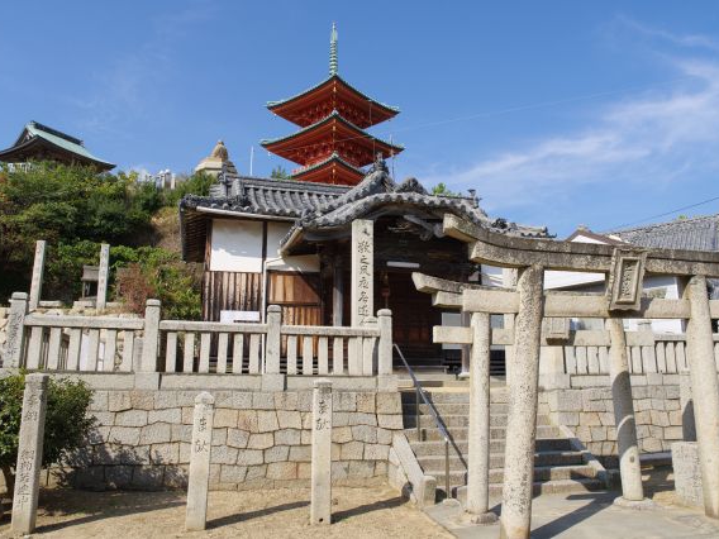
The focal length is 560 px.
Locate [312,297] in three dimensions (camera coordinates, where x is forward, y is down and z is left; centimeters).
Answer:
(1438, 73, 122)

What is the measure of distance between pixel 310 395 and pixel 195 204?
6.78 m

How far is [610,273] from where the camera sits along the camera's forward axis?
22.2 feet

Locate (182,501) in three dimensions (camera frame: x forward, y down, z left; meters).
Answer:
(7.73, 3.20, 2.43)

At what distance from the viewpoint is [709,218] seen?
2427 centimetres

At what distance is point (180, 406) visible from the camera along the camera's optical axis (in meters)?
8.59

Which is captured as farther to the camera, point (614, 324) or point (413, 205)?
point (413, 205)

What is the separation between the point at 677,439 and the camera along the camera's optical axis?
11.1 meters

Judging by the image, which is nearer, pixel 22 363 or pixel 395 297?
pixel 22 363

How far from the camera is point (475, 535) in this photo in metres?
6.14

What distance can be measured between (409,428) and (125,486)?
441 centimetres

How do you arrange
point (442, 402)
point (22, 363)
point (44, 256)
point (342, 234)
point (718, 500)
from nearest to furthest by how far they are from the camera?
point (718, 500) → point (22, 363) → point (442, 402) → point (342, 234) → point (44, 256)

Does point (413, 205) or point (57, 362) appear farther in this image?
point (413, 205)

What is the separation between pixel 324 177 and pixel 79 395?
72.4 feet

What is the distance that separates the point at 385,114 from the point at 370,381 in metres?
27.1

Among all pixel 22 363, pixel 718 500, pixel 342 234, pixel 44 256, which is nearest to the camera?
pixel 718 500

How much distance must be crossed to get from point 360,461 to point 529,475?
362cm

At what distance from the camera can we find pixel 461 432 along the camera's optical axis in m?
9.19

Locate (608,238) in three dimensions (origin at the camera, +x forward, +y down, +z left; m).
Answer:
(23.26, -1.30, -10.43)

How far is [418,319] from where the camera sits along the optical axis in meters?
15.4

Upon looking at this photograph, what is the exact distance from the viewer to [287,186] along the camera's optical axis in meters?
16.7

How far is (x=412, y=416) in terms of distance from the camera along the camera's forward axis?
31.6 ft

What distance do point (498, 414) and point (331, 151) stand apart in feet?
74.4
